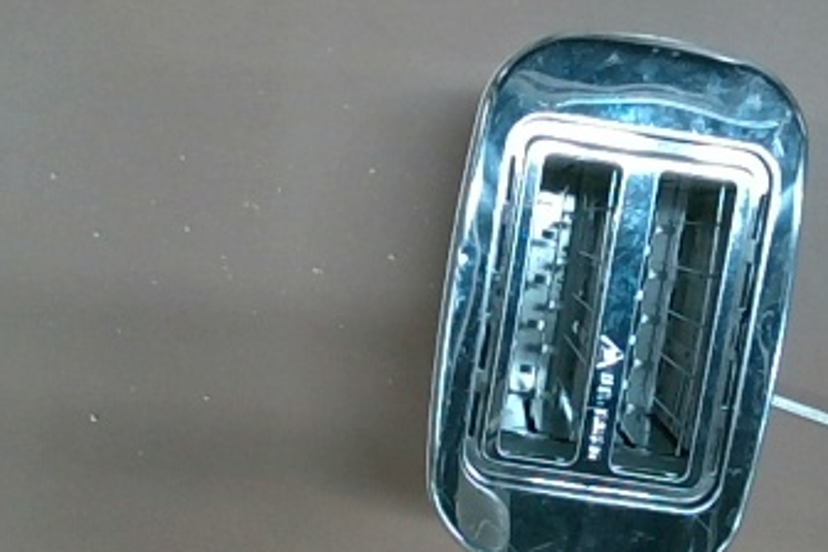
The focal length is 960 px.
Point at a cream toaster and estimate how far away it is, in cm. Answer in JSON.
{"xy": [624, 338], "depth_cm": 43.0}
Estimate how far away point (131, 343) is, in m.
0.607
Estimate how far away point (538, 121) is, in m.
0.416
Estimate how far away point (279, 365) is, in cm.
60.9
